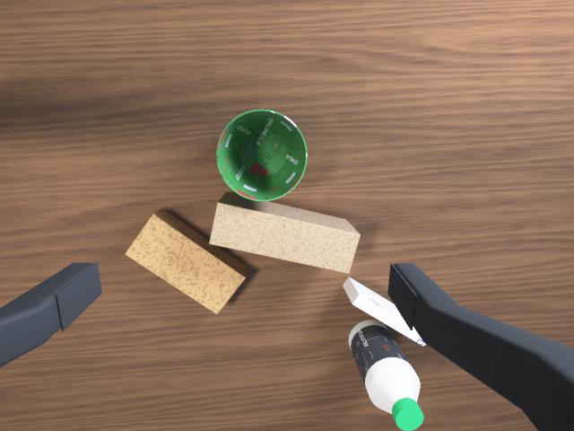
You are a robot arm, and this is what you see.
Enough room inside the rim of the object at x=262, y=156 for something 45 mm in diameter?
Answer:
yes
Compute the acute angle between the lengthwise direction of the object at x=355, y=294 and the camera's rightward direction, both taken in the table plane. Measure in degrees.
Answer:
33°
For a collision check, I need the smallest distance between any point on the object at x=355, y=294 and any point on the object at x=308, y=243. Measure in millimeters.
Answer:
41 mm
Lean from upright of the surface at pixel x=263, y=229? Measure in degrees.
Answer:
90°
